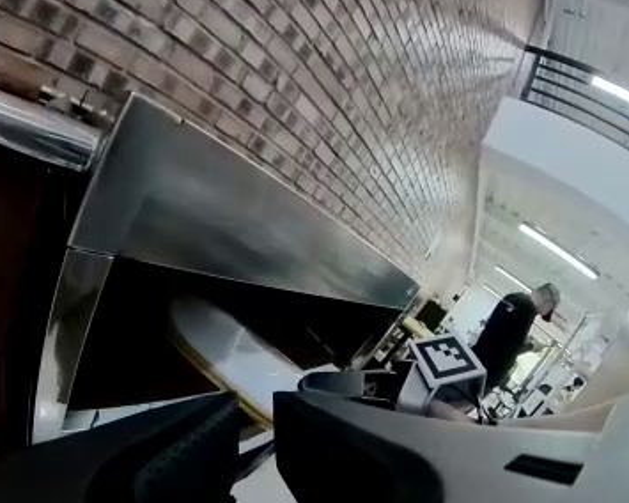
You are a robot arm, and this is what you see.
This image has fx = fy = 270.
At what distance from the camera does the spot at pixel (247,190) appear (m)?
0.152 m

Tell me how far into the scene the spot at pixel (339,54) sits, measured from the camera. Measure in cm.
76.0 cm

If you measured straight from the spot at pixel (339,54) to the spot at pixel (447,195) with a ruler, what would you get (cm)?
190.4 cm

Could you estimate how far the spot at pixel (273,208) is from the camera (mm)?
177 mm

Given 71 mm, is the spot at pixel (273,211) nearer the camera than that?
no

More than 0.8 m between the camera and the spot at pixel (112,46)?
no

